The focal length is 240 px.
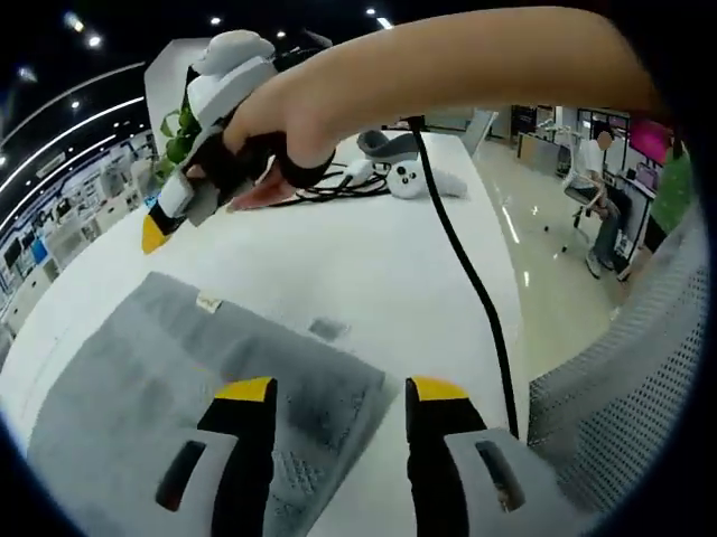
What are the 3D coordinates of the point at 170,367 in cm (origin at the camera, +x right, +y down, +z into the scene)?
(-15.3, 8.0, 14.4)

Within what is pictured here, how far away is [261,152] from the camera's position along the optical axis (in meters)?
0.139

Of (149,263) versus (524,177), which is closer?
(149,263)

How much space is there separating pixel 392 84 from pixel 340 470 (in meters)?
0.191

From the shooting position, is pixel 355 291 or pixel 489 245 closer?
pixel 355 291

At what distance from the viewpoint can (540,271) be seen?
5.073 feet

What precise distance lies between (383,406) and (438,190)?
1.139 ft

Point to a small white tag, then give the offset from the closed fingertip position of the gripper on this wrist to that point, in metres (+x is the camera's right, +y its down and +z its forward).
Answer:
(208,301), offset (-0.141, -0.022, 0.081)

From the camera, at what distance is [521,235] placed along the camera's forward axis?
192.2 centimetres

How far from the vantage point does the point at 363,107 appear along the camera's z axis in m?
0.091

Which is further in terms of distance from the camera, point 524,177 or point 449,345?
point 524,177

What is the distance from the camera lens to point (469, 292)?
0.195 m

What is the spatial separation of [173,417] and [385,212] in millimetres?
342

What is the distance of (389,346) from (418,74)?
164 millimetres

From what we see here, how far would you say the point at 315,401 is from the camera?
129 millimetres

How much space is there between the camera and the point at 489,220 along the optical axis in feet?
0.985

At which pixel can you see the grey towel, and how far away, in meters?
(191, 392), 0.129 meters

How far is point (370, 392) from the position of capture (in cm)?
12.8

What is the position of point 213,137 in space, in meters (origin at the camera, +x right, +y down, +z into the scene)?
(-0.087, -0.085, 0.112)

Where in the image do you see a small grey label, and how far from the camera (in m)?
(326, 330), 0.176 m
